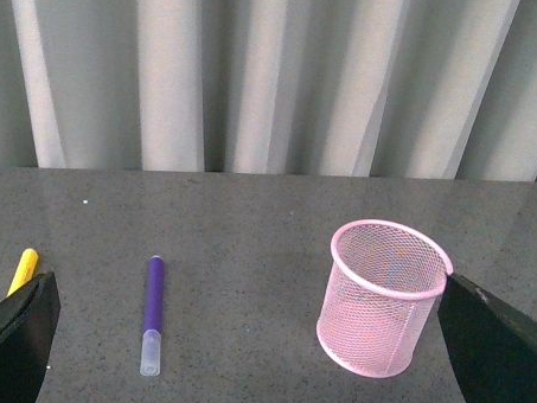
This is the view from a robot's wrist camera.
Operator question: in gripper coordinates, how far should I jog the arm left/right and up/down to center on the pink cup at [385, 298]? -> 11.6 cm right, 15.2 cm down
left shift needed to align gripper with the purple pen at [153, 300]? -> yep
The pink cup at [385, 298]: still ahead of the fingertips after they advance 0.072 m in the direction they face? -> yep
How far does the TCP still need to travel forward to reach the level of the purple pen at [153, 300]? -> approx. 24.8 cm
